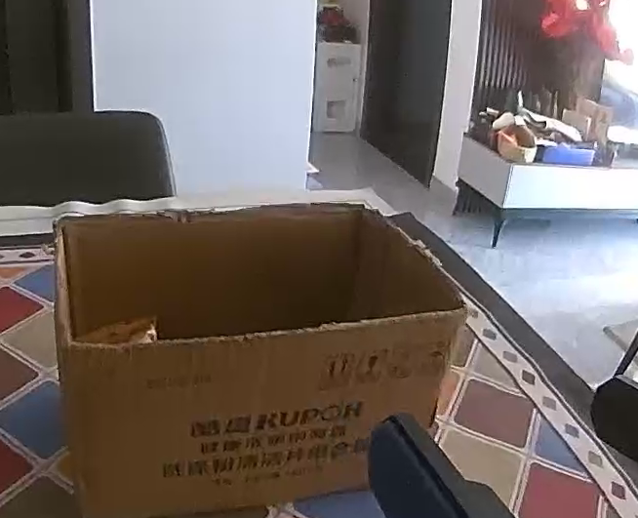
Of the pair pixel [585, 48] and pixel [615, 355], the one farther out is pixel [585, 48].
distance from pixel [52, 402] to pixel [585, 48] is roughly 9.4 ft
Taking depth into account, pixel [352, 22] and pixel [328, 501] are 12.4 ft apart.
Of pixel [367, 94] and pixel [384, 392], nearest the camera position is pixel [384, 392].
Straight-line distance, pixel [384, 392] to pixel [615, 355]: 6.4 ft.
